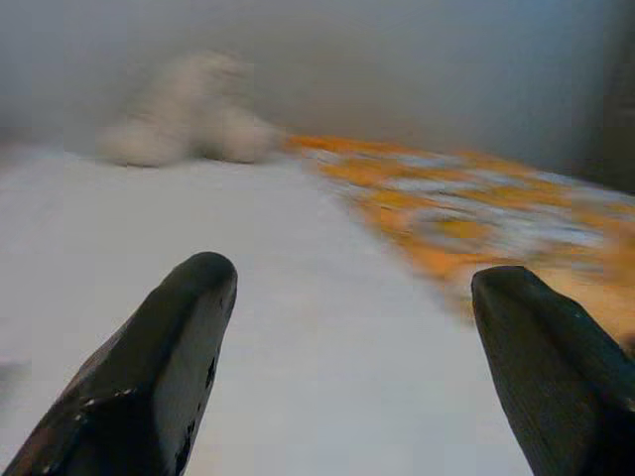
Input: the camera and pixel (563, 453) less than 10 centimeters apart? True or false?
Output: True
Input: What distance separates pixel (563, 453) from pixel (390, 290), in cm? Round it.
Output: My estimate is 47 centimeters.
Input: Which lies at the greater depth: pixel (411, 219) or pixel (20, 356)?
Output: Pixel (411, 219) is further.
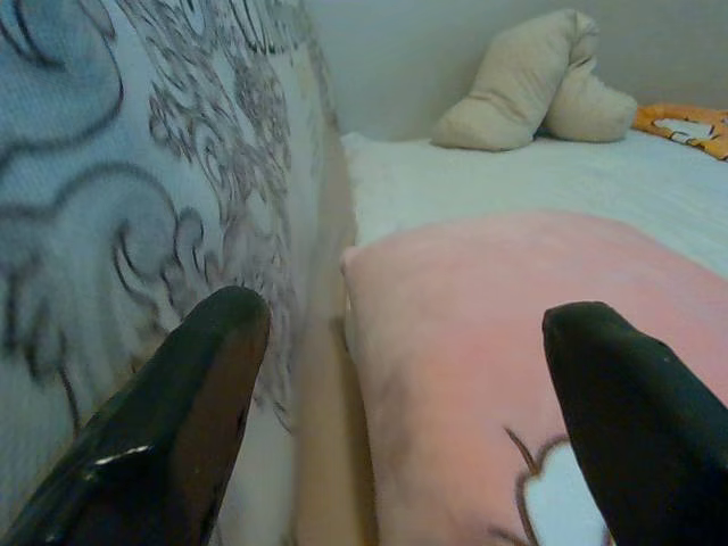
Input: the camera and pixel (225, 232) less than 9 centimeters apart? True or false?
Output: False
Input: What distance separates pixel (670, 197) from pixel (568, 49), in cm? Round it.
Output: My estimate is 48 centimeters.
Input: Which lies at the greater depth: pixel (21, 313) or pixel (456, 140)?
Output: Pixel (456, 140) is further.
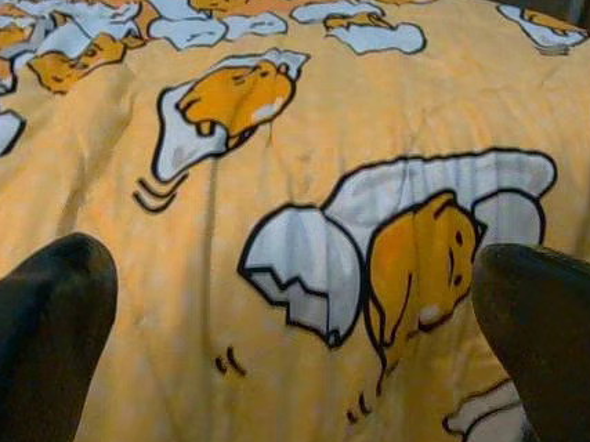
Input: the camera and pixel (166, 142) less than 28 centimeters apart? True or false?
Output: False
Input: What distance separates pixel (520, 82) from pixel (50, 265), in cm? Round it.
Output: My estimate is 58 centimeters.
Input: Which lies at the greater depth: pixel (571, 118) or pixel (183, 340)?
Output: Pixel (571, 118) is further.
